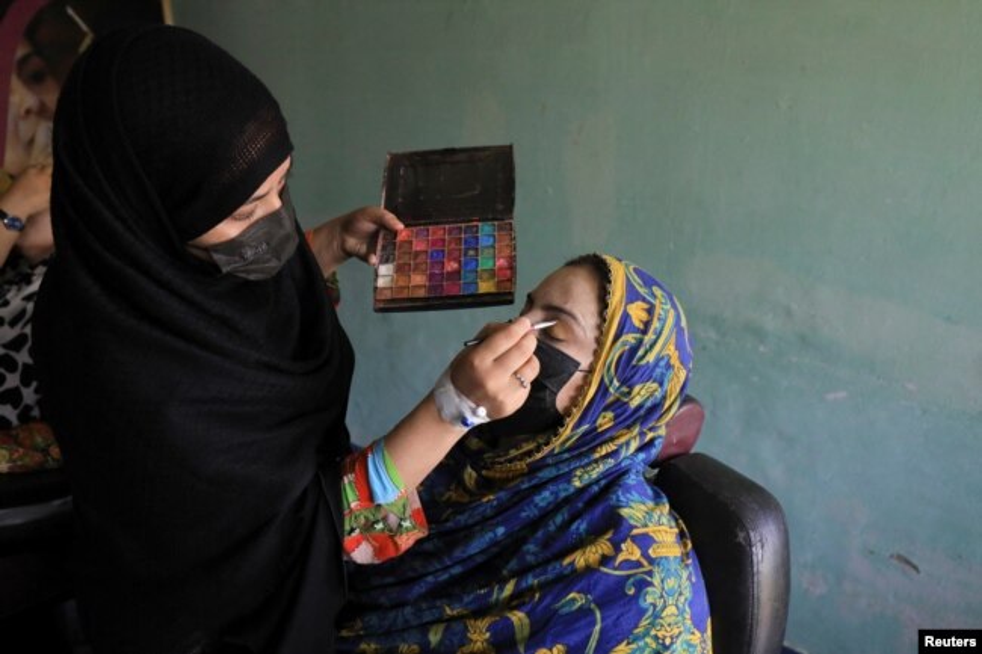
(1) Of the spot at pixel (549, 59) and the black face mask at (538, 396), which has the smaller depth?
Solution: black face mask at (538, 396)
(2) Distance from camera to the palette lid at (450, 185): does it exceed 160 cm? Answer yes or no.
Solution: no
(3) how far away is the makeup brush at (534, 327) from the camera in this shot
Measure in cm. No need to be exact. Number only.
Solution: 118
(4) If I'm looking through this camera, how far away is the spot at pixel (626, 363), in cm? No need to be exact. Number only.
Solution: 120
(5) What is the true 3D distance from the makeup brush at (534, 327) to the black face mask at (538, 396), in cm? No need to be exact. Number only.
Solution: 8
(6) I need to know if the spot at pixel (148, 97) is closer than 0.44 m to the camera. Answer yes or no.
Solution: no
